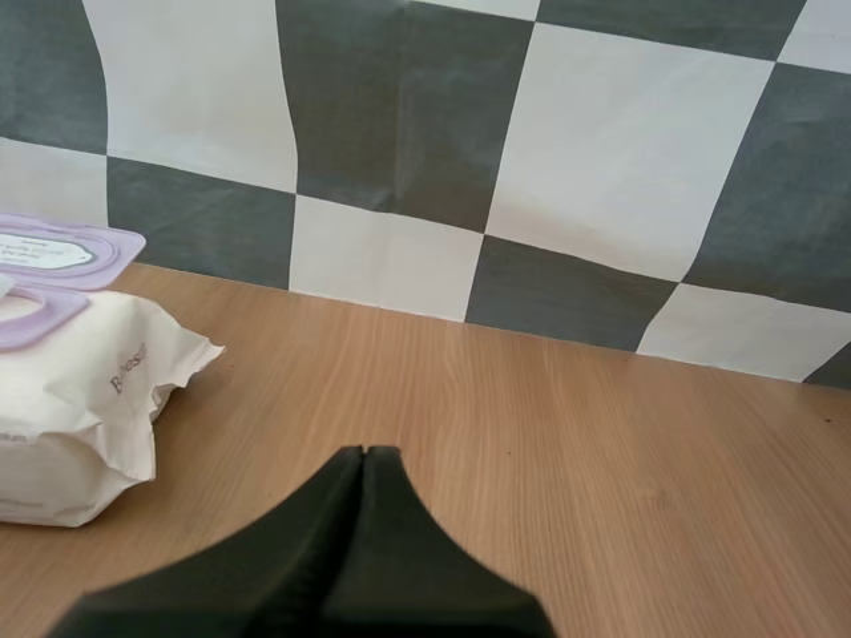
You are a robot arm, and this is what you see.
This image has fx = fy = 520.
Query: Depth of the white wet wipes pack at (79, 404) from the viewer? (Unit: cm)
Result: 21.7cm
